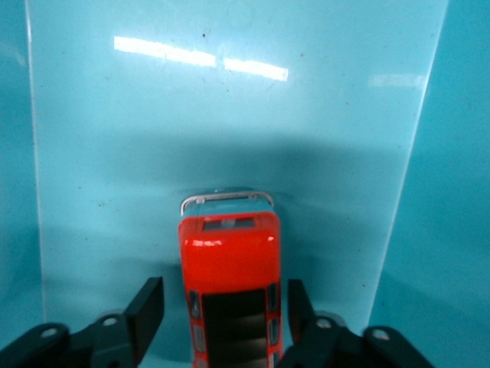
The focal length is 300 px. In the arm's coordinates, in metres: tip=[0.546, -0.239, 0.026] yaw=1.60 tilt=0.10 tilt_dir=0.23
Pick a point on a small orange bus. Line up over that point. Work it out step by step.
Small orange bus: at (230, 252)
Where the gripper would land: (227, 293)
Offset right in the picture ~ 0.003 m
Offset up in the picture ~ 0.037 m
Picture right, in the arm's axes = (cos(yaw), sin(yaw)) = (cos(1.60), sin(1.60)) = (-0.029, 1.000)
Picture up, in the arm's axes = (-sin(yaw), cos(yaw)) = (-1.000, -0.029)
Move = offset right * picture right + offset up * picture up = 0.003 * (-0.029, 1.000) + 0.037 * (-1.000, -0.029) = (-0.037, 0.002) m
Goal = tip + move = (0.546, -0.239) + (-0.037, 0.002) = (0.509, -0.237) m
Length of the move = sqrt((-0.037)**2 + 0.002**2) = 0.037 m
Already lined up (within 0.02 m)? 0.037 >= 0.02, so no
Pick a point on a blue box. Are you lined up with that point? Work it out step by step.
Blue box: at (452, 192)
Where the gripper would land: (227, 293)
Offset right in the picture ~ 0.112 m
Offset up in the picture ~ 0.059 m
Picture right, in the arm's axes = (cos(yaw), sin(yaw)) = (cos(1.60), sin(1.60)) = (-0.029, 1.000)
Picture up, in the arm's axes = (-sin(yaw), cos(yaw)) = (-1.000, -0.029)
Move = offset right * picture right + offset up * picture up = 0.112 * (-0.029, 1.000) + 0.059 * (-1.000, -0.029) = (-0.062, 0.110) m
Goal = tip + move = (0.546, -0.239) + (-0.062, 0.110) = (0.484, -0.129) m
Length of the move = sqrt((-0.062)**2 + 0.110**2) = 0.126 m
Lined up (within 0.02 m)? 0.126 >= 0.02, so no
